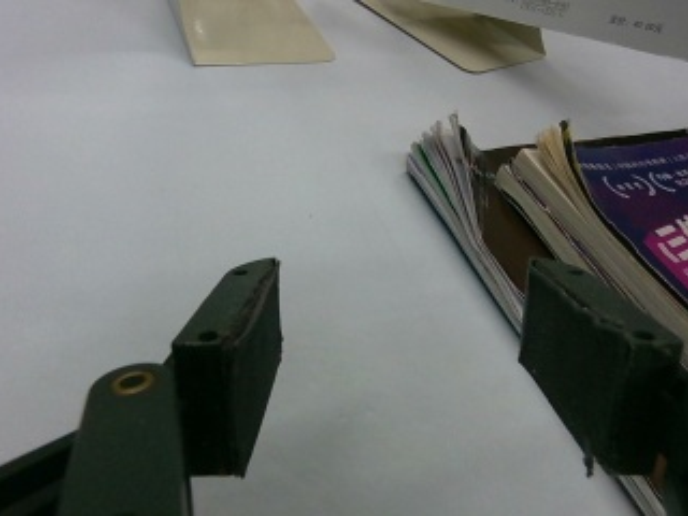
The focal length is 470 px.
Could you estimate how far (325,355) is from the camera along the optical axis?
14.7 cm

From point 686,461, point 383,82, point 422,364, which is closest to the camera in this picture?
point 686,461

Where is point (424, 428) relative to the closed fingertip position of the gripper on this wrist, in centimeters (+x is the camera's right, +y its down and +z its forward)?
(0.9, 4.3, 2.3)

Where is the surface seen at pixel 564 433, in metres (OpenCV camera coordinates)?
(0.068, 0.054, 0.141)

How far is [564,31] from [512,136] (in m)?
0.080

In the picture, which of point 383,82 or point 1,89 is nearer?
point 1,89

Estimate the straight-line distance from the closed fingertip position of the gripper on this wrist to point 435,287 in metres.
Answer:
0.063

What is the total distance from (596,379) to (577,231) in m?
0.113

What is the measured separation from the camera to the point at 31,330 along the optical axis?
138 millimetres

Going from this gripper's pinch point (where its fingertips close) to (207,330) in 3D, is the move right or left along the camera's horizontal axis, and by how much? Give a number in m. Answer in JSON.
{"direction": "left", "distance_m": 0.036}

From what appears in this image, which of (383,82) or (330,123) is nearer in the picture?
(330,123)

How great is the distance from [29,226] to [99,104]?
82mm

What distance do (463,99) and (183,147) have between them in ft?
0.534

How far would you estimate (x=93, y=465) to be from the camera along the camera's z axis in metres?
0.054

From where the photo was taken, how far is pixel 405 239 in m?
0.188

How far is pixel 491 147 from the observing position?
243 millimetres

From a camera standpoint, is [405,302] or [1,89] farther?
[1,89]

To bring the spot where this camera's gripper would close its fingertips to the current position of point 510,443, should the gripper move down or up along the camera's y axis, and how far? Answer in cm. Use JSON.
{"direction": "down", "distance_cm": 4.8}

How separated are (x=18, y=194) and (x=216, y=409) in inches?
5.84

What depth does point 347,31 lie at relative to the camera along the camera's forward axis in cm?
31.5

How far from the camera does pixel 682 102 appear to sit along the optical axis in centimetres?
32.1

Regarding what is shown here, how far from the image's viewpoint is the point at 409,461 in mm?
129

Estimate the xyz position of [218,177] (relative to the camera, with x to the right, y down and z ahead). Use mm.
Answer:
(-52, -33, 196)

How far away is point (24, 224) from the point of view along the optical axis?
0.536 feet

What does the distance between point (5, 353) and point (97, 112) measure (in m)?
0.123

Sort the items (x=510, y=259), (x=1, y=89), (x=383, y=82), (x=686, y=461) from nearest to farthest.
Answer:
(x=686, y=461) < (x=510, y=259) < (x=1, y=89) < (x=383, y=82)

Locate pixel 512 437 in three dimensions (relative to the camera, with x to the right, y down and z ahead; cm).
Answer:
(5.1, 5.4, 13.8)
